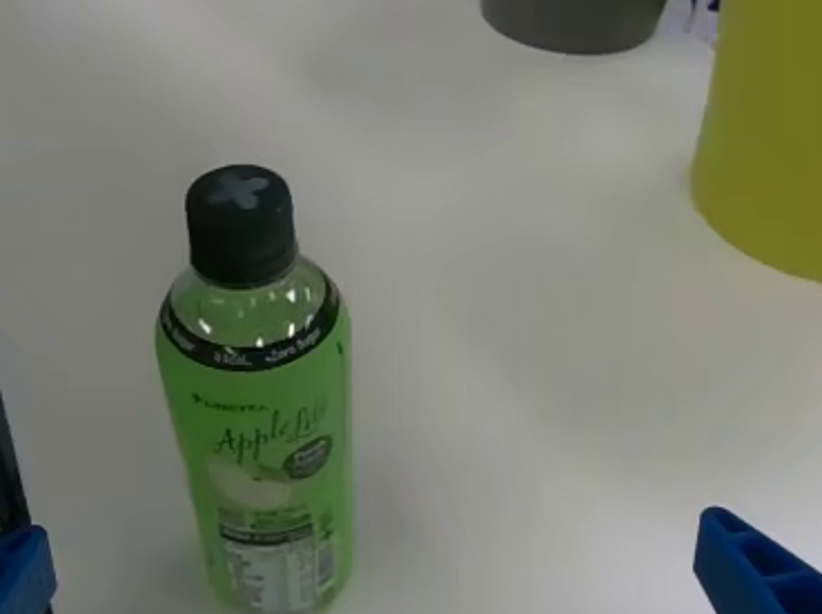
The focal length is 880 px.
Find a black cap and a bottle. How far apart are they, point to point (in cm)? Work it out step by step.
Black cap: at (237, 225), depth ≈ 23.7 cm
Bottle: at (255, 363), depth ≈ 25.7 cm
Offset across the image ≈ 3.9 cm
Depth offset = 25.7 - 23.7 = 2.0 cm
Straight-line distance = √(offset across the image² + depth offset²) = √(3.9² + 2.0²) = 4.4 cm
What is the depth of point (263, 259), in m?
0.25
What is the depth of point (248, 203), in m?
0.24
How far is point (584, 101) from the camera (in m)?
0.67
